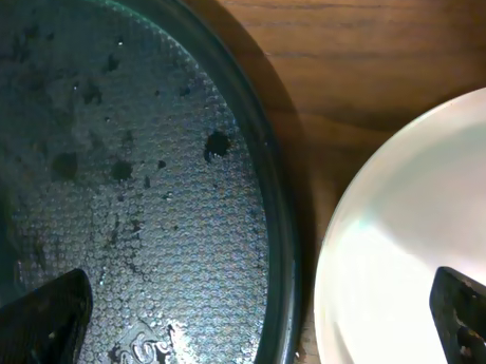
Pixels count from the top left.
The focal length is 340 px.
What's the sideways correction so the jaws line up with the white plate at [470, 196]?
Options: 10 cm to the left | 10 cm to the right

10 cm to the right

What forward advance puts the fingertips level with the white plate?
Options: 7 cm | 50 cm | 26 cm | 13 cm

7 cm

